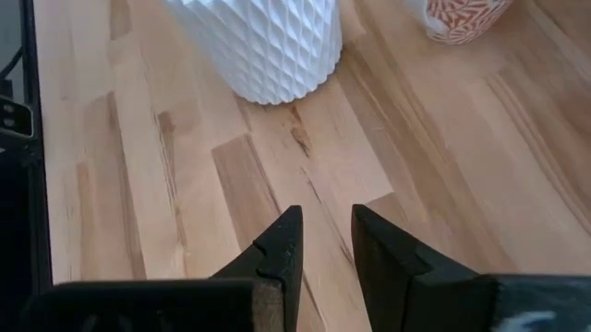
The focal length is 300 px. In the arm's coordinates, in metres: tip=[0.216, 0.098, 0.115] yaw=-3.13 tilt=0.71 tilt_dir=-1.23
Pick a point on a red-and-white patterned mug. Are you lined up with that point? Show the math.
Red-and-white patterned mug: pixel (456, 19)
Going straight down, the gripper lands at: (360, 240)
Gap right in the picture ≈ 0.085 m
Gap up in the picture ≈ 0.163 m
Picture right, in the arm's axes = (cos(yaw), sin(yaw)) = (cos(-3.13), sin(-3.13)) = (-1.000, -0.012)
Picture up, in the arm's axes = (-sin(yaw), cos(yaw)) = (0.012, -1.000)
Move = gap right · picture right + gap up · picture up = 0.085 · (-1.000, -0.012) + 0.163 · (0.012, -1.000) = (-0.083, -0.164) m
Goal = tip + move = (0.216, 0.098) + (-0.083, -0.164) = (0.133, -0.066) m
Distance to move = √((-0.083)² + (-0.164)²) = 0.184 m
Lined up (within 0.02 m)? 0.184 ≥ 0.02, so no
